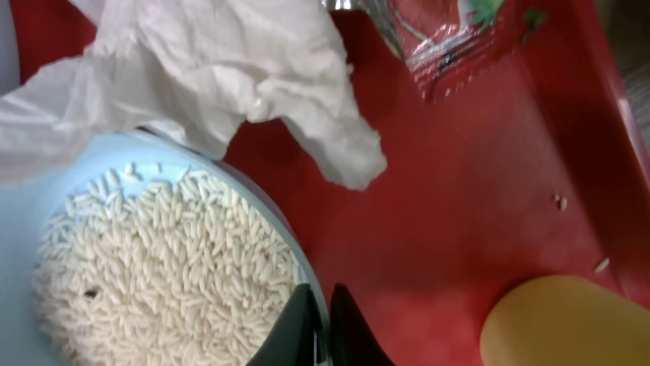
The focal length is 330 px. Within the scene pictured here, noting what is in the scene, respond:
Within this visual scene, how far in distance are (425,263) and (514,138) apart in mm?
57

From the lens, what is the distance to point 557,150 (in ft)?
0.395

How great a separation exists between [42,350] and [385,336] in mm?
121

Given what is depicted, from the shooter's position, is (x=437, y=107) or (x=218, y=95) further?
(x=437, y=107)

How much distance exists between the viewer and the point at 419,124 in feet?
0.373

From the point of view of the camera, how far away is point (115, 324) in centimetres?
10.5

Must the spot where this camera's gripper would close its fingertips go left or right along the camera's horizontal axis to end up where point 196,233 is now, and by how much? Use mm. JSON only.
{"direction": "left", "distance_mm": 41}

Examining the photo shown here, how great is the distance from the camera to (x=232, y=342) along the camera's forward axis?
111 mm

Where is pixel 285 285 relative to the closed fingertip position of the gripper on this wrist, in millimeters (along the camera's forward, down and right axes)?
(13, -1, -12)

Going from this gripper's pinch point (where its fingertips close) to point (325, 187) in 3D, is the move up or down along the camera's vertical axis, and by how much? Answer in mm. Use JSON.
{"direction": "up", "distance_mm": 32}

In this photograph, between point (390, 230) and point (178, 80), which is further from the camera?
point (390, 230)

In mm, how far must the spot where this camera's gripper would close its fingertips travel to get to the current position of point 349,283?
36

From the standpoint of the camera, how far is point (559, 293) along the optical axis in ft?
0.396

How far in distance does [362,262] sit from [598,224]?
0.313 ft

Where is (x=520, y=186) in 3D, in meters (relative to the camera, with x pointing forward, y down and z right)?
(0.124, 0.001, 0.074)

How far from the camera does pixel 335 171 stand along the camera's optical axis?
7.9 cm

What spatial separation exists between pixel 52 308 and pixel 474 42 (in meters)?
0.147

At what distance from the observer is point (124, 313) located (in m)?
0.105

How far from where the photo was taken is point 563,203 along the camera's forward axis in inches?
5.01

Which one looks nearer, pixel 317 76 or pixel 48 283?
pixel 317 76

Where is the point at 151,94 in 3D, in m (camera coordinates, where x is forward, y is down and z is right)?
(0.066, -0.018, -0.035)

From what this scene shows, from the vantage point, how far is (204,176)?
0.104 metres

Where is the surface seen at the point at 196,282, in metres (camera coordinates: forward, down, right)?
(0.107, 0.032, -0.042)

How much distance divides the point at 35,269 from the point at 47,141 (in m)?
0.063

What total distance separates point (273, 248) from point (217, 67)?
0.061 m
